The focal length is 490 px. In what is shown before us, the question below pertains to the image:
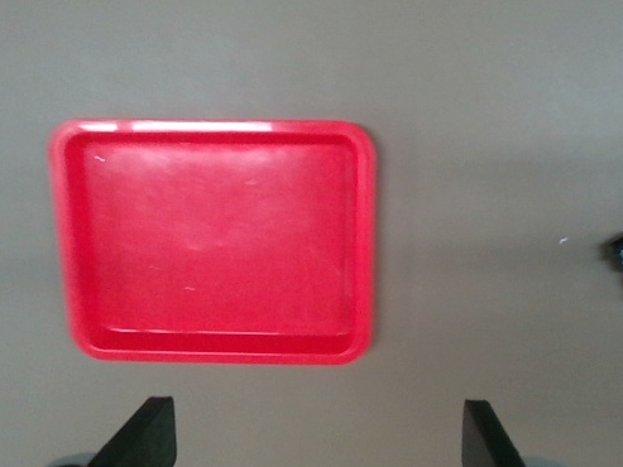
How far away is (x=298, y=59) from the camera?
1.680 feet

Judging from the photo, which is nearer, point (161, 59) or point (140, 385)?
point (161, 59)

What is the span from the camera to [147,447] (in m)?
0.133

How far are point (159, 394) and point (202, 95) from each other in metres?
0.355

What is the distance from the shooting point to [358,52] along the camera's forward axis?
1.657 feet

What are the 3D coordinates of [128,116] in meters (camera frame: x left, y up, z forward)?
(0.194, 0.124, 0.539)

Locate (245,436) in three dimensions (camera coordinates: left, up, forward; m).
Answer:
(0.080, -0.250, 0.604)

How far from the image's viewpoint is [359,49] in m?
0.505

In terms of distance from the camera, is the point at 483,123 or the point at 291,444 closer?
the point at 483,123

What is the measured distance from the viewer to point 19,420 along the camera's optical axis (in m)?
0.626

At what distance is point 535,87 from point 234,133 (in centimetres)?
31.5

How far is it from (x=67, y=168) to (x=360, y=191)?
30.9 cm

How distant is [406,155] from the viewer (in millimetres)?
521

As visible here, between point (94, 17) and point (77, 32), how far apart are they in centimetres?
2.4

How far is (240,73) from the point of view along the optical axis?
520 millimetres

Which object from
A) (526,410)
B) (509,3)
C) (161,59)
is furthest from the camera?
(526,410)

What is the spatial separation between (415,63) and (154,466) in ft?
1.515

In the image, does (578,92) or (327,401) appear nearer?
(578,92)

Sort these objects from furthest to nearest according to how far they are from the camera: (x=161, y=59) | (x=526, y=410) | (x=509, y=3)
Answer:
(x=526, y=410), (x=161, y=59), (x=509, y=3)

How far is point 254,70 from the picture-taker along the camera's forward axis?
1.700 feet

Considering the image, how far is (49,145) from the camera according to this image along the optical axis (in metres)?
0.553

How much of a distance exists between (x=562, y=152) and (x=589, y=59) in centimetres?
9.6

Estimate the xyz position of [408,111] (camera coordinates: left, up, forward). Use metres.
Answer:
(-0.103, 0.128, 0.512)
